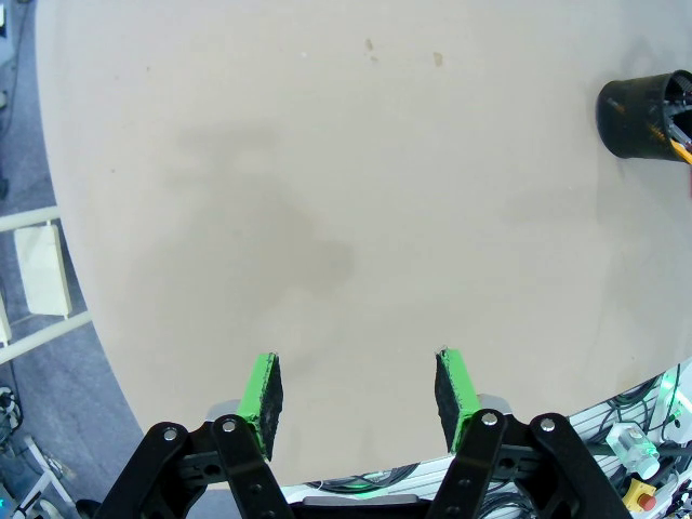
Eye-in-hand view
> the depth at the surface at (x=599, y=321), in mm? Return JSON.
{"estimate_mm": 366}
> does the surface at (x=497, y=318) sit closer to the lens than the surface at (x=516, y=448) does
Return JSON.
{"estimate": false}
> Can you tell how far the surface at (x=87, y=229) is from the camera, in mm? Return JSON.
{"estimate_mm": 312}
